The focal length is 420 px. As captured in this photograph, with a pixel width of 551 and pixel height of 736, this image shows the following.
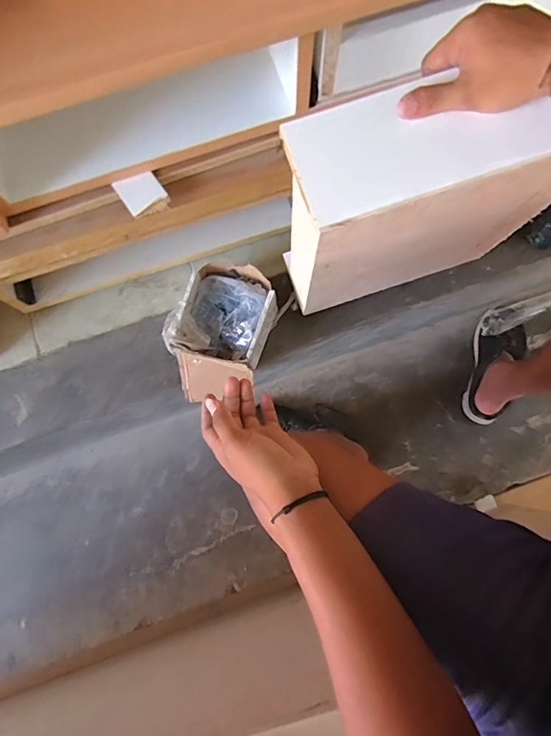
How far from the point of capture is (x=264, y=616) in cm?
75.4

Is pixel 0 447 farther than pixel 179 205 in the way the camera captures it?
Yes

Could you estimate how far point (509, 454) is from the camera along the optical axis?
36.01 inches

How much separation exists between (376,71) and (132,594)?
39.30 inches

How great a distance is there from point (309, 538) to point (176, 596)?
25.64 inches

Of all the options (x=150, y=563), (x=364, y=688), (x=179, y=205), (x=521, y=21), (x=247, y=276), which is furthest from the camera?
(x=150, y=563)

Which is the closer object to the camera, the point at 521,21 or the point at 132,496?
the point at 521,21

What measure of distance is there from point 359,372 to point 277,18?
67.4cm

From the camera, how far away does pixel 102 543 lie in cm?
91.3

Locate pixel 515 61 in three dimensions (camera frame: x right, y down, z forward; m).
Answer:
(0.183, -0.233, 0.323)

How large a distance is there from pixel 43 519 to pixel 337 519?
0.84 metres

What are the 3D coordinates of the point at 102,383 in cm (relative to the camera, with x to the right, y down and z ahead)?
(-30.1, 2.6, 73.5)

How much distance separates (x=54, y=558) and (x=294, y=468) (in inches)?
31.49

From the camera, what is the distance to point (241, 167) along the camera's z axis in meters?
0.55

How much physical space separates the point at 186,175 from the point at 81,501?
74.2 centimetres

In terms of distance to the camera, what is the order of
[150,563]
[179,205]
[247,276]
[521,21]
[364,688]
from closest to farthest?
[364,688] < [521,21] < [179,205] < [247,276] < [150,563]

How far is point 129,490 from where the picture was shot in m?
0.94

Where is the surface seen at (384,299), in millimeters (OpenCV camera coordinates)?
(185, -117, 722)

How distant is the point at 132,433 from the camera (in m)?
0.93

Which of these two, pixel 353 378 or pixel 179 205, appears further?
pixel 353 378

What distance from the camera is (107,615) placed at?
2.849ft

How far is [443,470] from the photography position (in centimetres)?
90.5

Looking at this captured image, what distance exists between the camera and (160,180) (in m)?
0.55
